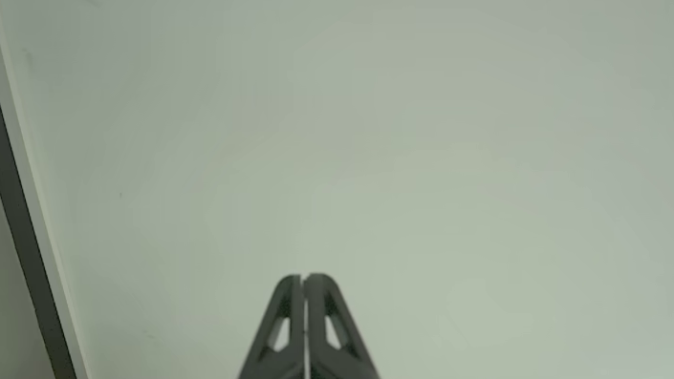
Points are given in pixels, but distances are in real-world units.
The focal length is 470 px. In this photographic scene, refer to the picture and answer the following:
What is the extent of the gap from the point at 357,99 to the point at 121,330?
57.7 cm

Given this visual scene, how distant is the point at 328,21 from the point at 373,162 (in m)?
0.205

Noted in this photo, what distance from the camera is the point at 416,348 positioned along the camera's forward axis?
2.742 feet

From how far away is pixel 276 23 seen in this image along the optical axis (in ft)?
2.125

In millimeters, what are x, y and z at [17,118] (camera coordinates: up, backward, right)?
(106, -657, -466)

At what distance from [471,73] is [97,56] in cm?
51.8

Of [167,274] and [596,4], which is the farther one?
[167,274]

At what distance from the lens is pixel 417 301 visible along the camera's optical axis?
2.634 ft

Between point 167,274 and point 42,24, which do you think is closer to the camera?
point 42,24

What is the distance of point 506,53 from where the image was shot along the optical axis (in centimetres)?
67.8

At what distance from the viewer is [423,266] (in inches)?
30.79

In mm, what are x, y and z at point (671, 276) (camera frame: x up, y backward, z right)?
(-147, -807, 561)

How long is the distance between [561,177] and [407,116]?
256 mm

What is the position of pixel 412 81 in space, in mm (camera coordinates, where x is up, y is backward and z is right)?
(148, -684, 104)

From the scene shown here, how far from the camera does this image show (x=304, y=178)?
2.364 ft

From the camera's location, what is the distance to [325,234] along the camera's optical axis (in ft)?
2.470

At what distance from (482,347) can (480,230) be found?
23.7cm

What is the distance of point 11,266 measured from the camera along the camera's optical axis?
2.348 feet

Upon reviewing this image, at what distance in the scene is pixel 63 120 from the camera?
2.204 feet

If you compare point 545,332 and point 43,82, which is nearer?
point 43,82

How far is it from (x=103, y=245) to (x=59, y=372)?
0.303 m
